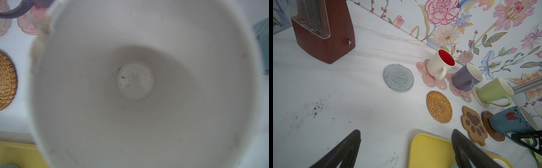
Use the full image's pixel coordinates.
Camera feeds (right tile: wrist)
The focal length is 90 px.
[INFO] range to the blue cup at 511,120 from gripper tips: 42.8 centimetres
